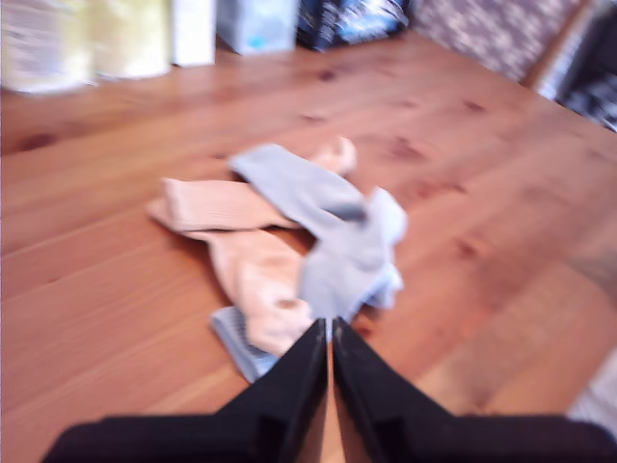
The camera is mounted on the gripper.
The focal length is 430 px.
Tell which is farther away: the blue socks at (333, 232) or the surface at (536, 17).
surface at (536, 17)

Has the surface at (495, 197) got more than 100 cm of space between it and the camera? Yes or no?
No

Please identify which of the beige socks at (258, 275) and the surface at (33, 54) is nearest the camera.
beige socks at (258, 275)

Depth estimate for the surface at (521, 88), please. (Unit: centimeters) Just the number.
75.0

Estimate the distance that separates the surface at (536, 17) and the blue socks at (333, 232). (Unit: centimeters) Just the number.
59.9

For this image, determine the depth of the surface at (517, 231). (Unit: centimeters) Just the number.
46.5

